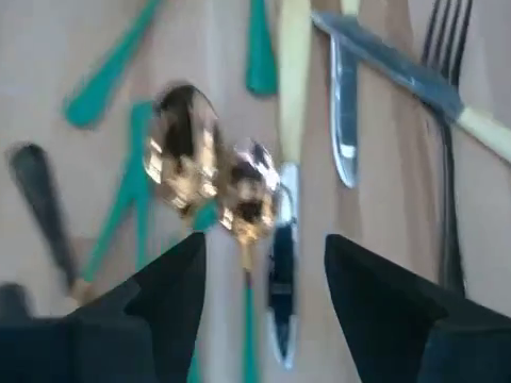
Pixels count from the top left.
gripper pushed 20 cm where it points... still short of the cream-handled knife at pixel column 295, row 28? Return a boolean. false
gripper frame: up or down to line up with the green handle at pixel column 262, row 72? up
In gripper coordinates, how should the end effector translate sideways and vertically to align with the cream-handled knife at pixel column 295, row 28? right: 2.5 cm, up: 7.4 cm
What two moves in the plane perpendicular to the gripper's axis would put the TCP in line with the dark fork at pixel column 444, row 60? right: 11.5 cm, up: 5.6 cm
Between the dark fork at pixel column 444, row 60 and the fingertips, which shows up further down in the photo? the fingertips
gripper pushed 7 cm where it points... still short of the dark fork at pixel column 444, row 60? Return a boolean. true
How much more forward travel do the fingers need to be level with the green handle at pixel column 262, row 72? about 11.9 cm
